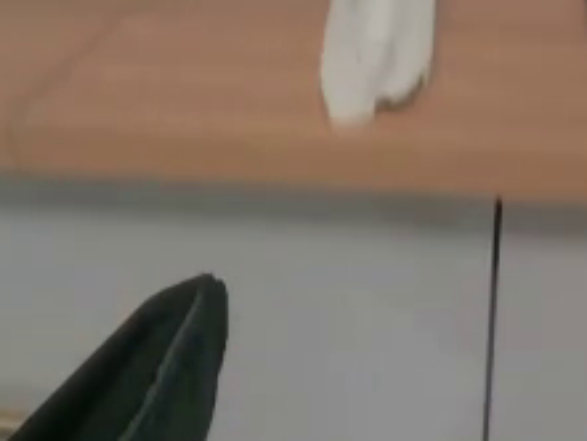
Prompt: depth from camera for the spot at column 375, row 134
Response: ~11.5 in

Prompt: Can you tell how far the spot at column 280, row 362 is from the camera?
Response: ~14.7 in

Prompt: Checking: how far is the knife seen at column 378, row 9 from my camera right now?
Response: ~12.3 in

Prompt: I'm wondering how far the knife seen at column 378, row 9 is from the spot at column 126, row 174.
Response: ~4.0 in

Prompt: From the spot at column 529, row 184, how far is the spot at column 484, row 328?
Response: ~3.1 in

